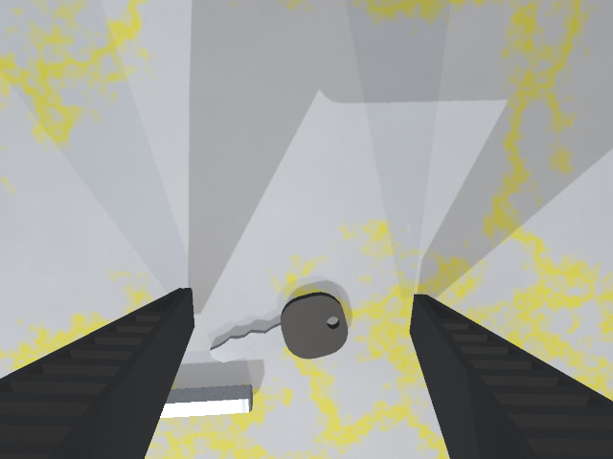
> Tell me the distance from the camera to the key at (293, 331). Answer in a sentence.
I'd say 132 millimeters.
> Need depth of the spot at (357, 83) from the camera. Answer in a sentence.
It's about 123 millimeters away.
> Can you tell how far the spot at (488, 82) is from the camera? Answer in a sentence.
The camera is 124 millimeters from the spot at (488, 82).
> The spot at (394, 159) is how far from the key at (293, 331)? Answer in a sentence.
My estimate is 61 millimeters.
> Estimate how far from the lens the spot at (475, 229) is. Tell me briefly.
About 132 millimeters from the camera.
